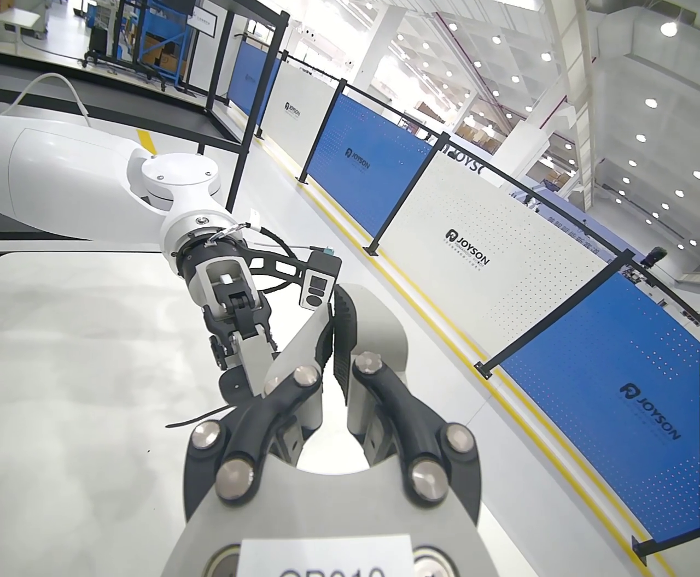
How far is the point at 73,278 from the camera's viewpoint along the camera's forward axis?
0.393 metres

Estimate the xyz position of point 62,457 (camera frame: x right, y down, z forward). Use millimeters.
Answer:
(-285, 177, 254)

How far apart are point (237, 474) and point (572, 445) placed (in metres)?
2.419

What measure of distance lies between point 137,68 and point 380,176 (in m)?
2.402

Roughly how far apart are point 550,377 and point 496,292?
2.145 ft

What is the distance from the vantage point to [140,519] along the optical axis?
253 mm

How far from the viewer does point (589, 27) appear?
3.582 meters

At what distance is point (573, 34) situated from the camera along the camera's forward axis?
11.522 ft

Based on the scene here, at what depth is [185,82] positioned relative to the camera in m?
2.453

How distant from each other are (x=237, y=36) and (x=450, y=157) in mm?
2745

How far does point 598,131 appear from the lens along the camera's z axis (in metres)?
5.465

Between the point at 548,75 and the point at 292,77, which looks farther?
the point at 548,75

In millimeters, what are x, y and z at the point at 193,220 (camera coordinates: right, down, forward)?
(-142, -62, 256)

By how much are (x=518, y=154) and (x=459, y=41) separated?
2.523m

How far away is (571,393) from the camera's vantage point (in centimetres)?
158.6

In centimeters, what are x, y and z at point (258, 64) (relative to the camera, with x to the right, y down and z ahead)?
(-83.4, -228.7, 262.7)

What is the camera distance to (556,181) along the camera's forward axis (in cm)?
636.5

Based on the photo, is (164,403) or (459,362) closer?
(164,403)

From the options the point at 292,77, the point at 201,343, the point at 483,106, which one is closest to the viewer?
the point at 201,343

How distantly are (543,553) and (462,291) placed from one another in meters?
1.379

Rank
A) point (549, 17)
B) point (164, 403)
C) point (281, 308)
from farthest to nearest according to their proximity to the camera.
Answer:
point (549, 17), point (281, 308), point (164, 403)

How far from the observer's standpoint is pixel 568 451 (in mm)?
1638
